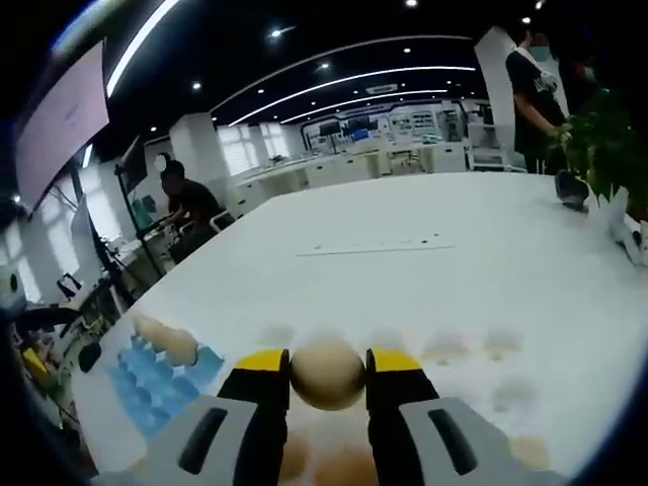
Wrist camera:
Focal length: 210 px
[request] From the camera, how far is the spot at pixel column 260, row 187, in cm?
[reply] Roughly 296.2cm.
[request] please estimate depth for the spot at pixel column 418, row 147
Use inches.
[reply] Close to 84.8in.
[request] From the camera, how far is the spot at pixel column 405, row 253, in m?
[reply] It's roughly 0.328m from the lens.
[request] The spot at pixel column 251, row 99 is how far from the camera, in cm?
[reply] 384.0cm from the camera.
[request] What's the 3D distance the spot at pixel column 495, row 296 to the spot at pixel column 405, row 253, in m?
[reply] roughly 0.162m
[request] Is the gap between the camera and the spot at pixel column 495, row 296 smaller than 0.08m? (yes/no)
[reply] No.
